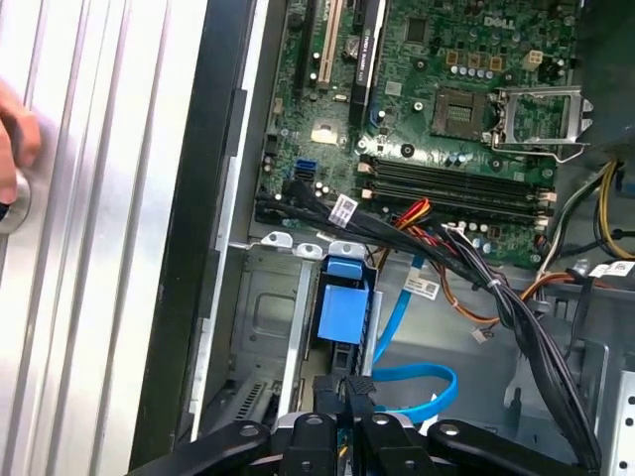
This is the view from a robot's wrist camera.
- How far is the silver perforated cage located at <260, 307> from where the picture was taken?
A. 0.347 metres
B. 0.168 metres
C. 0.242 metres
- A
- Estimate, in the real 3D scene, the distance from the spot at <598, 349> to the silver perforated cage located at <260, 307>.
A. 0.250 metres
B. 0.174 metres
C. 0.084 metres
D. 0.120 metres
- A
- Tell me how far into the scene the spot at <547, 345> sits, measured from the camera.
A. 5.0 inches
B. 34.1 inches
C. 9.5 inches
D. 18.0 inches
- C
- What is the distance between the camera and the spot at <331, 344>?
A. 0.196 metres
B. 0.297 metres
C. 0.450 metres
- A
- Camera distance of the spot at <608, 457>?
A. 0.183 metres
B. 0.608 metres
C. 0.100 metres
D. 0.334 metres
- A
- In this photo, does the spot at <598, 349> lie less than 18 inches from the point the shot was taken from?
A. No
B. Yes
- B
